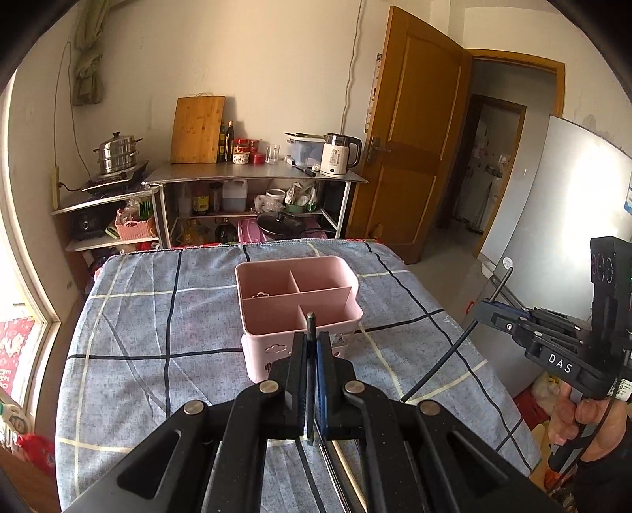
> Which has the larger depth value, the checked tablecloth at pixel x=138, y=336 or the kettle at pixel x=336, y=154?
kettle
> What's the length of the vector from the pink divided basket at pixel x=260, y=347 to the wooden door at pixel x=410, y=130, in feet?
5.2
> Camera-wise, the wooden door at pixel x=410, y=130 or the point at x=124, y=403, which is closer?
point at x=124, y=403
